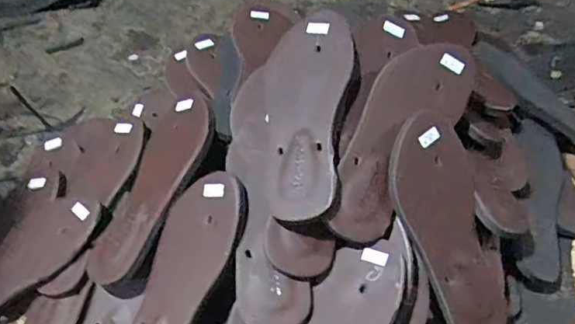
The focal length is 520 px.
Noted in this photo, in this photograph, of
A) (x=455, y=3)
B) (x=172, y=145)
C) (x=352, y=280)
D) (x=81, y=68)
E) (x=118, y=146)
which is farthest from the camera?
(x=455, y=3)

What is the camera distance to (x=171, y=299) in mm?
528

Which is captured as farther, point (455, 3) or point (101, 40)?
point (455, 3)

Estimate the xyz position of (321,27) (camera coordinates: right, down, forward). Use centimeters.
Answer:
(3.7, -14.4, 56.7)

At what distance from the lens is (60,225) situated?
626mm

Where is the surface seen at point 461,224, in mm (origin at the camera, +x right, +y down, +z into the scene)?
(181, 66, 539)

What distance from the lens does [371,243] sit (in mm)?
505

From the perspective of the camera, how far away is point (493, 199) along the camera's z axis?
0.566 meters

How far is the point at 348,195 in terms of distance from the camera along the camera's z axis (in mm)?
506

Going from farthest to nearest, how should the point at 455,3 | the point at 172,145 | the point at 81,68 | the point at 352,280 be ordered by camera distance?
the point at 455,3 > the point at 81,68 > the point at 172,145 > the point at 352,280

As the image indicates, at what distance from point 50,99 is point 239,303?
55.9cm

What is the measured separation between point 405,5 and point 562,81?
369 mm

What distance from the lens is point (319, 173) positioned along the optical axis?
50.7 cm

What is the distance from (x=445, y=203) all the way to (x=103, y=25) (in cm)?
74.0

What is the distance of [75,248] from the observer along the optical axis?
1.984 feet

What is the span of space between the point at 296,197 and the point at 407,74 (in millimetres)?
190

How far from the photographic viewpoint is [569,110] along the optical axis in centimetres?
78.8

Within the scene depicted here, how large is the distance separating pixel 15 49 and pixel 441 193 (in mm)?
810

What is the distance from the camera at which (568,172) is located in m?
0.720

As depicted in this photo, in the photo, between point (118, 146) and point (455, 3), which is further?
point (455, 3)

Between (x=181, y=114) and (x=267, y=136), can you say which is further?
(x=181, y=114)

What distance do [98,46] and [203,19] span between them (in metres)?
0.196

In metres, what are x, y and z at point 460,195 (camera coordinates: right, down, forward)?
(0.181, 0.035, 0.542)
